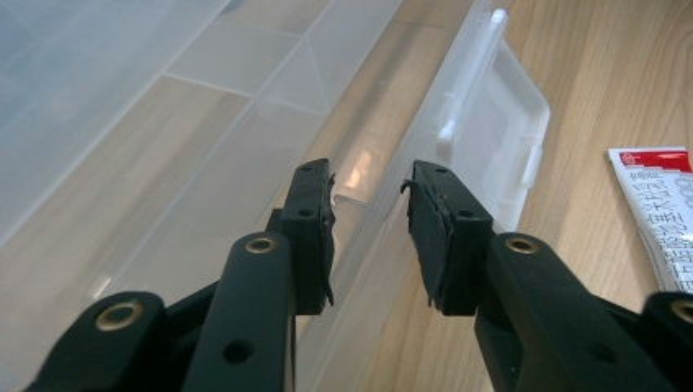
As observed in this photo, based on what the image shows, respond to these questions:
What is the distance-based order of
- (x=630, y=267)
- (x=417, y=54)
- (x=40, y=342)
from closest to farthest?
(x=630, y=267) → (x=40, y=342) → (x=417, y=54)

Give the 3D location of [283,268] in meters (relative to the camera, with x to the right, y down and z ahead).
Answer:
(-0.012, 0.014, 0.068)

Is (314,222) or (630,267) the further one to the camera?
(630,267)

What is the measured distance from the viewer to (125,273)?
0.223 meters

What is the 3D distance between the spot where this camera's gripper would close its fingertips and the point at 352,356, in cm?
9.0

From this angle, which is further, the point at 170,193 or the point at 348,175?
the point at 170,193

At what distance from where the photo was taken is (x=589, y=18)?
25.5 centimetres

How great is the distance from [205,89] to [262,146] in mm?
92

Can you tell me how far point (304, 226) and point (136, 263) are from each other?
0.635 ft

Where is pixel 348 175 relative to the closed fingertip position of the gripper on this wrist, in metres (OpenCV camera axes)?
(-0.008, -0.020, 0.110)

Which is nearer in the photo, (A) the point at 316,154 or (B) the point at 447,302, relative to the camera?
(B) the point at 447,302

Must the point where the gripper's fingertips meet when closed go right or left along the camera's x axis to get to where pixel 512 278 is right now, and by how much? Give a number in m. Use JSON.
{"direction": "right", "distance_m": 0.021}

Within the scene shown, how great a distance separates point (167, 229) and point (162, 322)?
194mm

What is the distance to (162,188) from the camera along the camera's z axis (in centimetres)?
25.4

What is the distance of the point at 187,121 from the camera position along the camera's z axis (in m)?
0.283

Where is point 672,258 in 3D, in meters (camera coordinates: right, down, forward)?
(0.140, 0.027, 0.152)

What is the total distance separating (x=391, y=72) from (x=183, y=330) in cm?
23.8

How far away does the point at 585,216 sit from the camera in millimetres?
183

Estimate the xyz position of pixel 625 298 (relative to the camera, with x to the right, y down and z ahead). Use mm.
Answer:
(127, 47, 161)

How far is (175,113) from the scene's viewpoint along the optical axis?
290 mm

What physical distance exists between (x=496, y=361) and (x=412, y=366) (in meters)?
0.105

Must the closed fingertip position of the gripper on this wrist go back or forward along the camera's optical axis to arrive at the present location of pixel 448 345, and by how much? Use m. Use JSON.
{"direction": "forward", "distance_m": 0.051}

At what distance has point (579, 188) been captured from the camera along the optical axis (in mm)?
191

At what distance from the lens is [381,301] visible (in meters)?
0.181

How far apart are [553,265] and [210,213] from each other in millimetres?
212

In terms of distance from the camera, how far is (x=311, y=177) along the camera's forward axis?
10.3cm

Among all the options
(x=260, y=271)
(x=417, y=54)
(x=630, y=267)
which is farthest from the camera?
(x=417, y=54)
